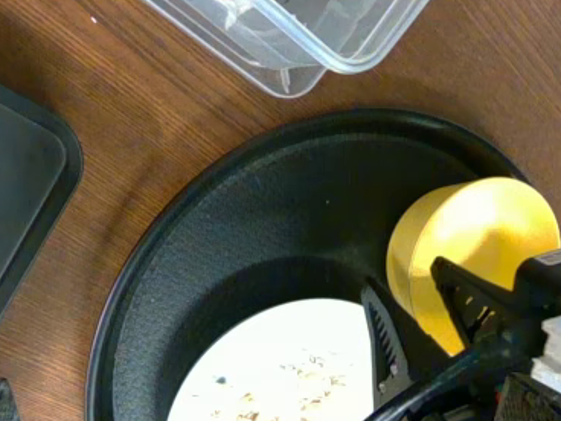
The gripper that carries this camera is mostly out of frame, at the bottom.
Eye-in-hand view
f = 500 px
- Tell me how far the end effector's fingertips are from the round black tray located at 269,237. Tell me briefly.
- Around 8.9 in to the round black tray located at 269,237.
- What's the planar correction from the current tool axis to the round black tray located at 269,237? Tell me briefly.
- It's 0.2 in right and 2.9 in down.
